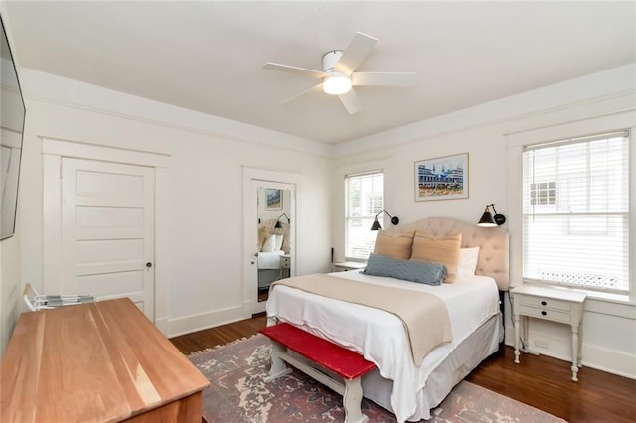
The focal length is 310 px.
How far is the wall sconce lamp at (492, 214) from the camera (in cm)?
339.6
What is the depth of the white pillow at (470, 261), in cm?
333.2
